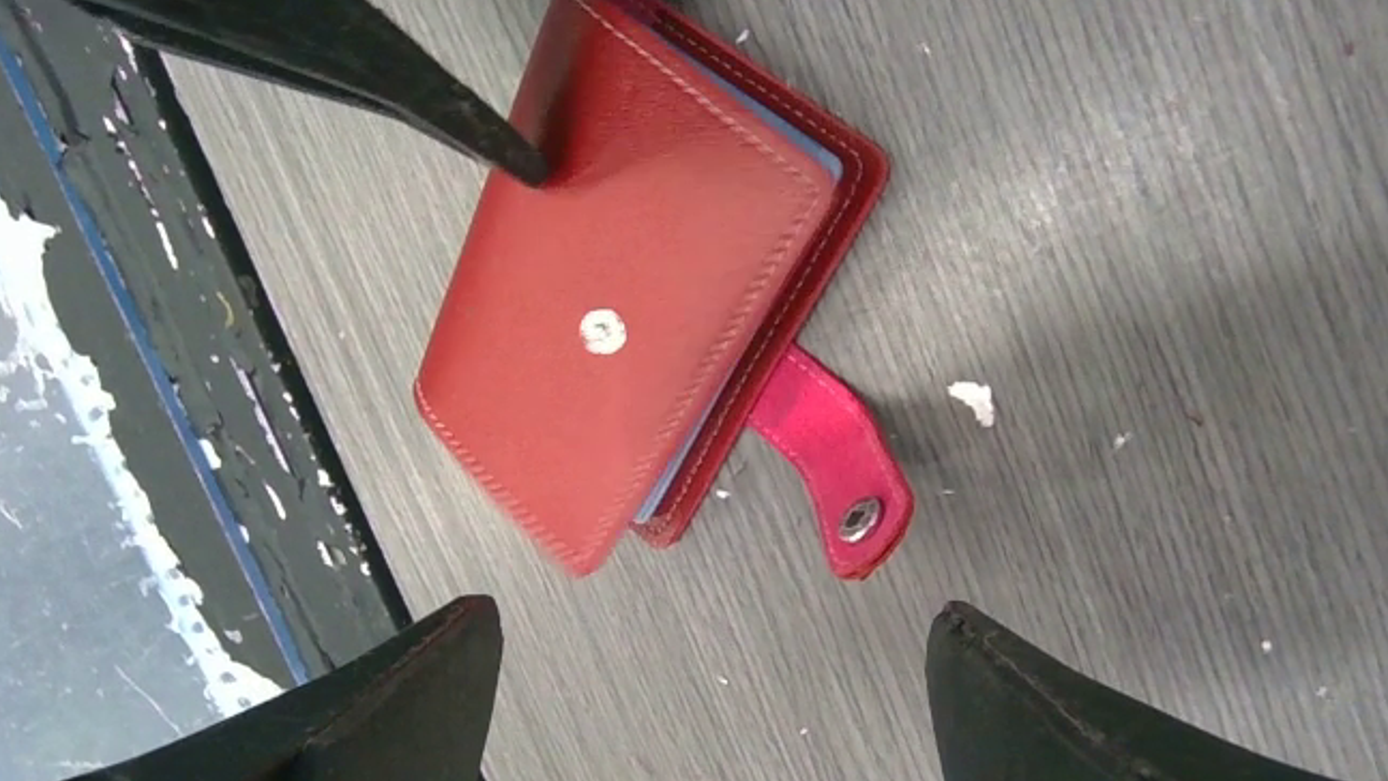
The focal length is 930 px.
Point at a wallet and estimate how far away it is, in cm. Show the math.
Position in the image: (644, 271)
Endpoints: (634, 530), (788, 91)
Apparent size = √((788 − 634)² + (530 − 91)²) = 465 px
Actual size ≈ 9.5 cm
Depth = focal length × actual size ÷ apparent size = 930 × 9.5 ÷ 465 = 19.0 cm
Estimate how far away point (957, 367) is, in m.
0.18
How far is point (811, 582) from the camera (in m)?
0.21
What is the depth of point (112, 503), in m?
0.36
